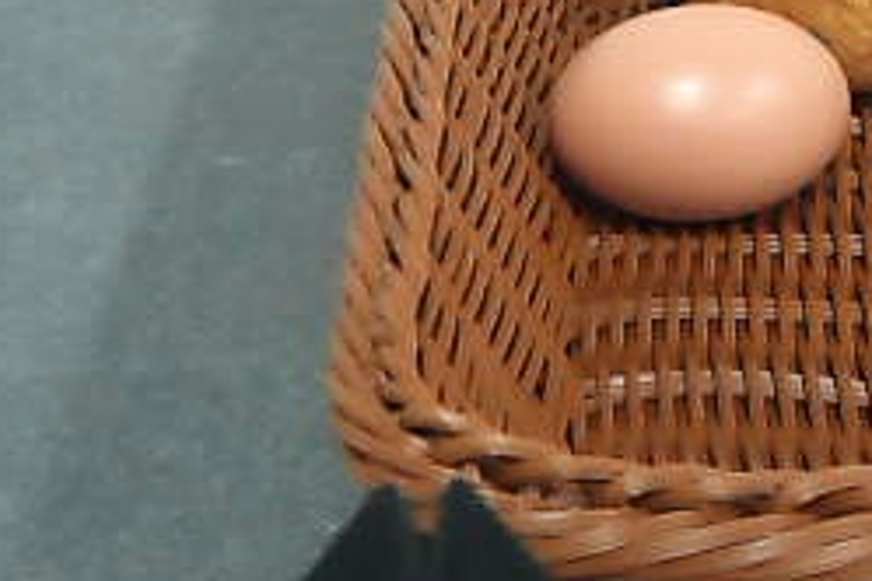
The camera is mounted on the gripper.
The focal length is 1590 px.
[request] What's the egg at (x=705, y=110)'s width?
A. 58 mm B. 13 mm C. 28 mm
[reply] A. 58 mm
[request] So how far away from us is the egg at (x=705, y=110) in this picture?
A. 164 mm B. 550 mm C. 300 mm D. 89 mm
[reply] C. 300 mm
